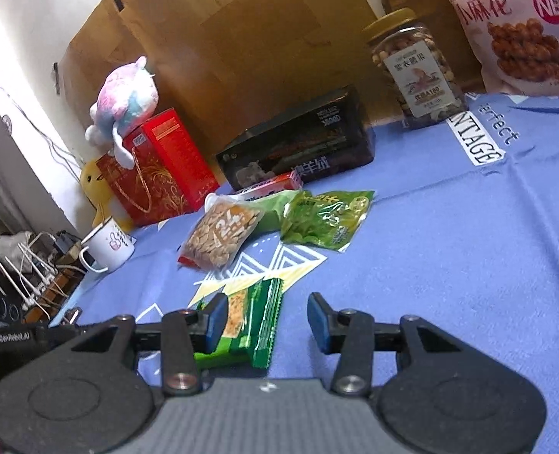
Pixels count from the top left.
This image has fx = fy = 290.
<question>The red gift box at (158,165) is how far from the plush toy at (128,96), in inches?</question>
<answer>5.7 inches</answer>
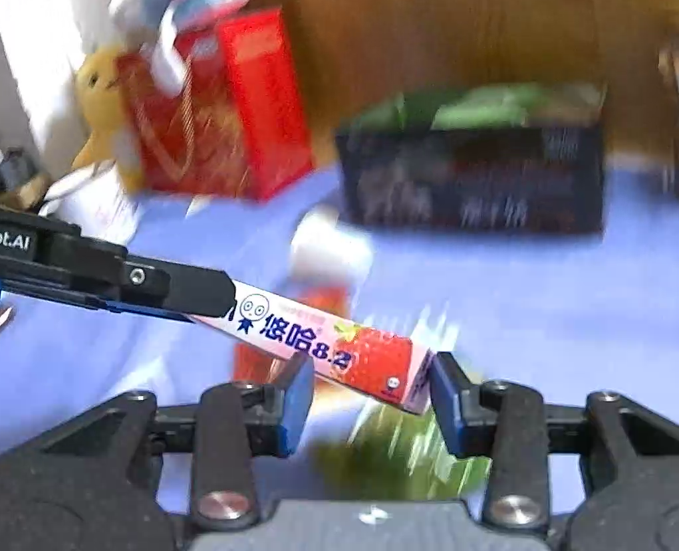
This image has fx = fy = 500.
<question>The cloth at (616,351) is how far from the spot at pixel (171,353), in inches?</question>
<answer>10.2 inches</answer>
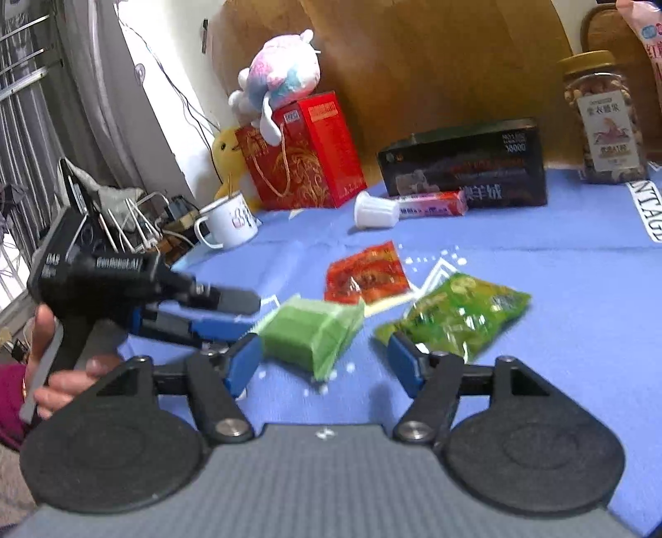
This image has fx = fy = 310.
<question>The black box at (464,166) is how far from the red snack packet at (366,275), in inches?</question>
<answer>6.5 inches</answer>
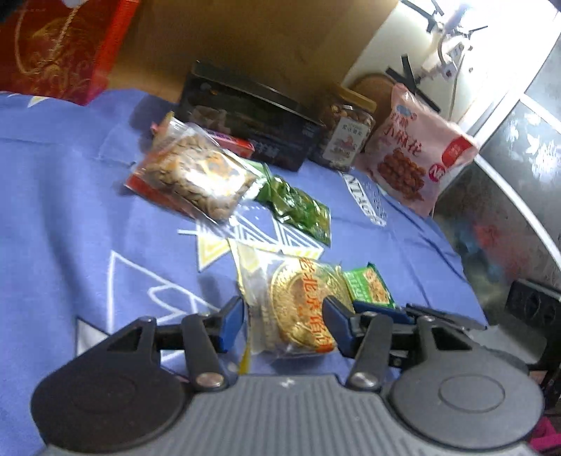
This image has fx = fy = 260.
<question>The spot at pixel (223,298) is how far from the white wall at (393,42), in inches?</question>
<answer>22.3 inches</answer>
